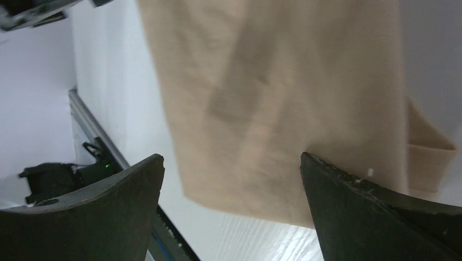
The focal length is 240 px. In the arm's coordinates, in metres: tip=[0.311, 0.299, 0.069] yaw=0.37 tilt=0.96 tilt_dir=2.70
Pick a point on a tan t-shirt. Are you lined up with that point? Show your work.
Tan t-shirt: pixel (283, 81)
Spot straight below the gripper: (262, 147)
Error right in the picture ≈ 0.015 m
Error up in the picture ≈ 0.048 m
Picture right, in the arm's axes = (cos(yaw), sin(yaw)) = (cos(0.37), sin(0.37)) = (0.932, 0.362)
Picture up, in the arm's axes = (-sin(yaw), cos(yaw)) = (-0.362, 0.932)
Move = error right × picture right + error up × picture up = 0.015 × (0.932, 0.362) + 0.048 × (-0.362, 0.932) = (-0.003, 0.050) m
Goal = tip + move = (0.311, 0.299) + (-0.003, 0.050) = (0.308, 0.349) m
Length of the move = √((-0.003)² + 0.050²) = 0.050 m
Lined up (within 0.02 m)? 0.050 ≥ 0.02, so no
